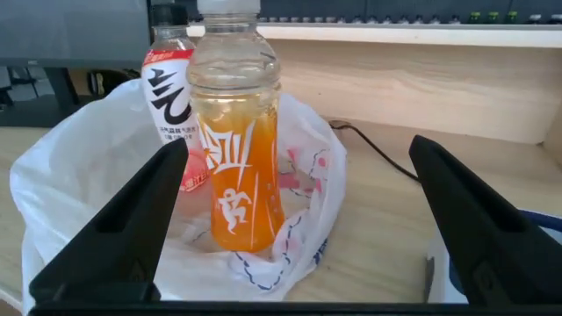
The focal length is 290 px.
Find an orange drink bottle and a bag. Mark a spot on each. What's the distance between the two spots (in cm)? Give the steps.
Orange drink bottle: pixel (233, 71), depth ≈ 17.7 cm
Bag: pixel (73, 170), depth ≈ 25.8 cm
Difference across the image ≈ 16.8 cm
Depth difference = 25.8 - 17.7 = 8.1 cm
Distance = sqrt(difference across the image^2 + depth difference^2) = sqrt(16.8^2 + 8.1^2) = 18.7 cm
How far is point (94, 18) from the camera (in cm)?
55.2
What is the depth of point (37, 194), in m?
0.227
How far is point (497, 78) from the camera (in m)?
0.451
